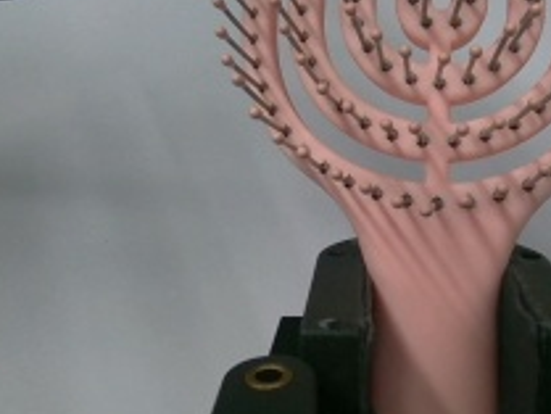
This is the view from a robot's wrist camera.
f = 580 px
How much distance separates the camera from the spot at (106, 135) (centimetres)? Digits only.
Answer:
29.2
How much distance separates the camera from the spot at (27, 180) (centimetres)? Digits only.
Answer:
27.5
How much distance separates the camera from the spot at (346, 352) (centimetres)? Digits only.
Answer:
6.9
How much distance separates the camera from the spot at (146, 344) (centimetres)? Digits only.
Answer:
20.9
